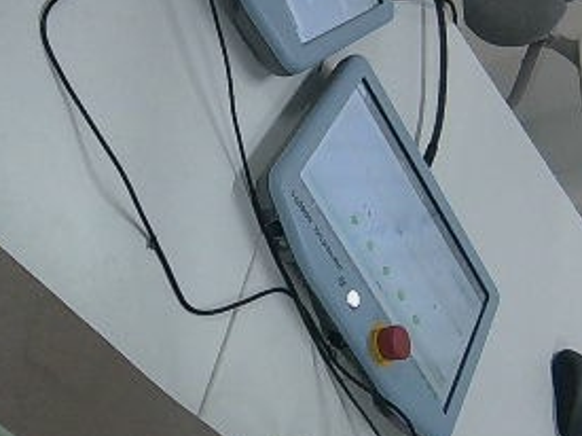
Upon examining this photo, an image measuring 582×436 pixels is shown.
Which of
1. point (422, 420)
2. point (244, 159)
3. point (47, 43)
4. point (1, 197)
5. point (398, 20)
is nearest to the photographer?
point (1, 197)

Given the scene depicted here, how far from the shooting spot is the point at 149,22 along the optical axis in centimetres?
72.2

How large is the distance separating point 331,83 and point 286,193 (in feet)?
0.48

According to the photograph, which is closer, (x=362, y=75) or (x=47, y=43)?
(x=47, y=43)

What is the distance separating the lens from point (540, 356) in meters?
1.16

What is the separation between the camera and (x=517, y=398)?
1.08 m

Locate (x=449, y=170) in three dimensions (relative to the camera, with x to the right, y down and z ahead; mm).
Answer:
(166, -50, 1070)

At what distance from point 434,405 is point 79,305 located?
1.272ft

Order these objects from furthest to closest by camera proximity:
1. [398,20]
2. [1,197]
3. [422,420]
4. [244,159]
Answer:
[398,20] > [422,420] > [244,159] > [1,197]

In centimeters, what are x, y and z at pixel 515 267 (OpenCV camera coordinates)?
(25.2, 5.7, 115.3)

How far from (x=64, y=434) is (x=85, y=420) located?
1.5 centimetres

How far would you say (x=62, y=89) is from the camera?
63.7 cm

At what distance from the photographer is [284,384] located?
0.76m

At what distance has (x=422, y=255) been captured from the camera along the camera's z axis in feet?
3.04

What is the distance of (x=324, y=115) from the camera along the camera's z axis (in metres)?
0.84

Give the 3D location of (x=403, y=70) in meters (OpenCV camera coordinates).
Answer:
(0.114, -0.152, 1.039)

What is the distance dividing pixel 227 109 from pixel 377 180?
179mm

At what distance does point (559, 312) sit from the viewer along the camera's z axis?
4.022 ft

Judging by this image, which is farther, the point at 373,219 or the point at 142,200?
the point at 373,219

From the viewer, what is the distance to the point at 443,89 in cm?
108.4

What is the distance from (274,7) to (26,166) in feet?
0.95

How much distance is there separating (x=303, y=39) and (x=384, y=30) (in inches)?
8.27

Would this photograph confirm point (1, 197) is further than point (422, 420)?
No
